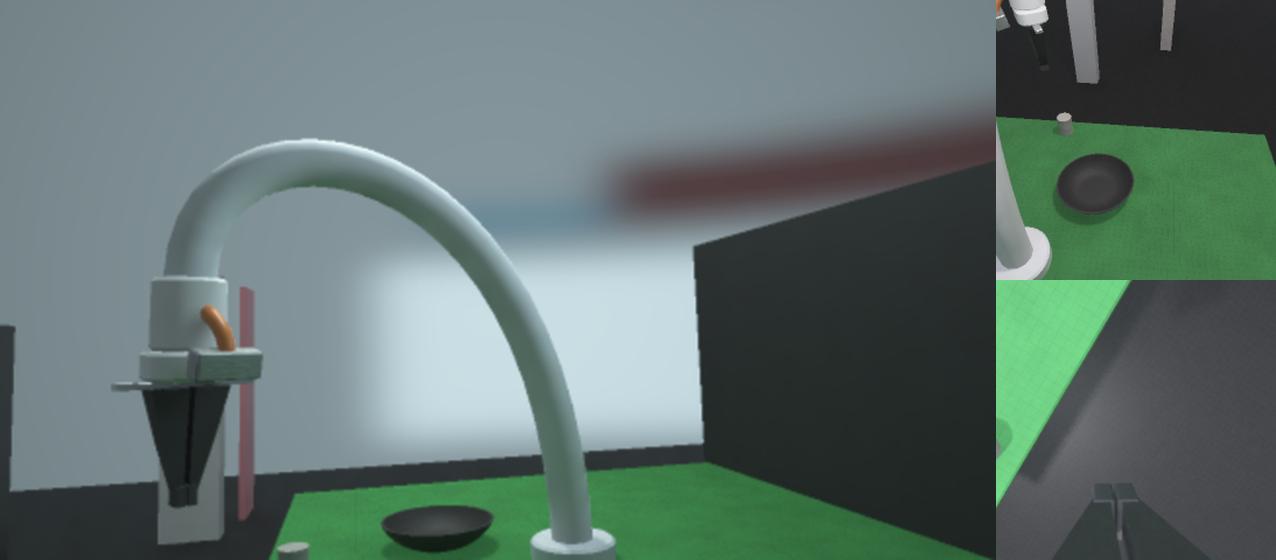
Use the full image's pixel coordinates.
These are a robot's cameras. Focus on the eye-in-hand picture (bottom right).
Question: Give me the range from the camera to the spot at pixel column 1004, row 311. Roughly is fine.
Answer: about 18 centimetres

Question: Give me the range from the camera to the spot at pixel column 1024, row 541. Roughly is fine.
Answer: about 95 centimetres

Question: Give me the range from the camera to the spot at pixel column 1240, row 489. Roughly is fine.
Answer: about 110 centimetres

